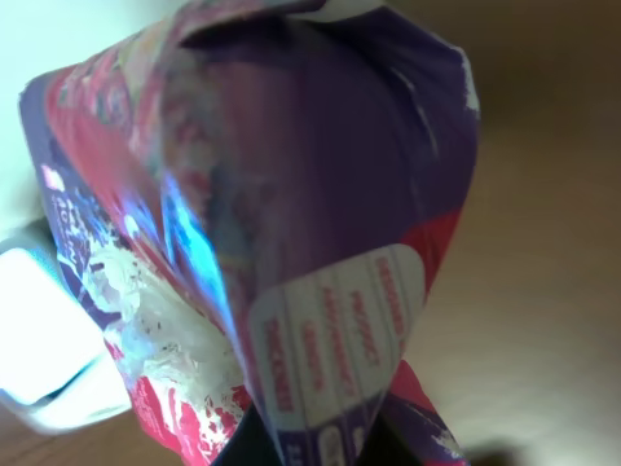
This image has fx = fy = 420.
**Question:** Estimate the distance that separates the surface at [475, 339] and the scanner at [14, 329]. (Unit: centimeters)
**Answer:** 24.3 centimeters

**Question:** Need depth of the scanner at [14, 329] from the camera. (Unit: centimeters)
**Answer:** Its depth is about 22.2 centimeters.

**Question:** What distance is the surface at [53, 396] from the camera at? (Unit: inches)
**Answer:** 9.1 inches from the camera.

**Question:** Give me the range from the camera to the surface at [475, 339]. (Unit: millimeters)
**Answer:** 213 millimeters.

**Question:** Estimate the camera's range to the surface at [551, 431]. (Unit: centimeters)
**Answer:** I'd say 20.1 centimeters.

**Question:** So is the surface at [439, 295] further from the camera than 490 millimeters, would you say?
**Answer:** no

